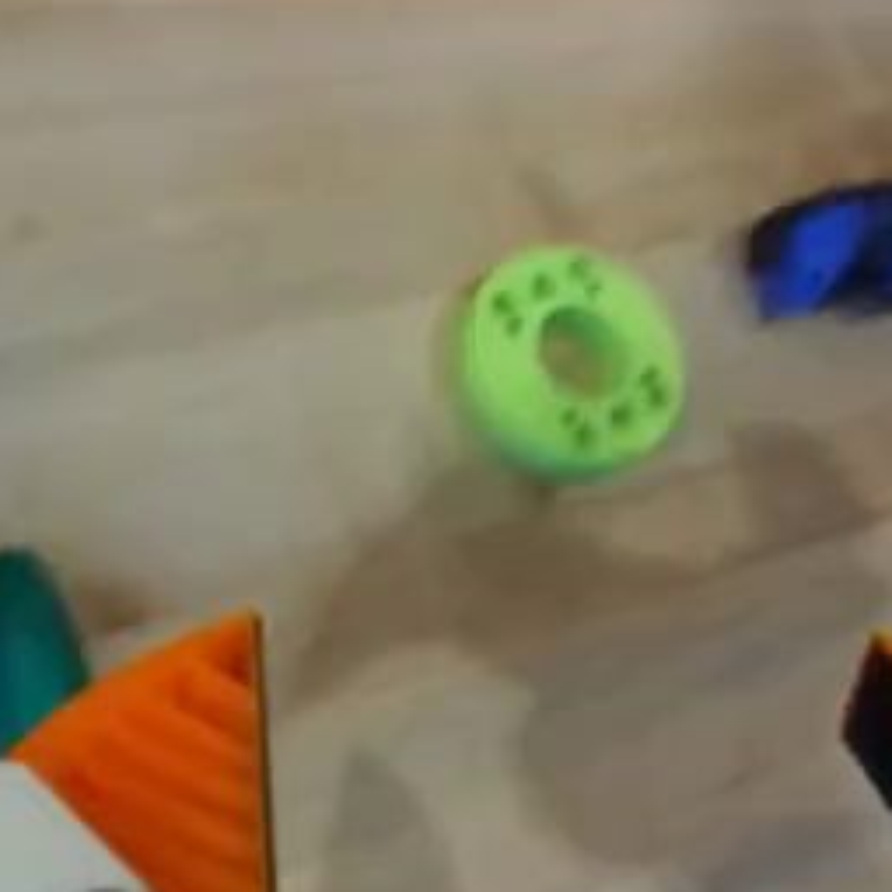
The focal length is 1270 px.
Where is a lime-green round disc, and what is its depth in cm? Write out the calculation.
Pixel: (561, 302)
Edge pixels: (484, 281), (652, 449)
Apparent span = sqrt((652 - 484)**2 + (449 - 281)**2) = 238 px
Physical span ~ 8.8 cm
Distance = focal length * physical span / apparent span = 1270 * 8.8 / 238 = 47.0 cm
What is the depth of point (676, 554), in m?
0.49
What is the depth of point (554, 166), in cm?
51.6
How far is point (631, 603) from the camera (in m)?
0.48
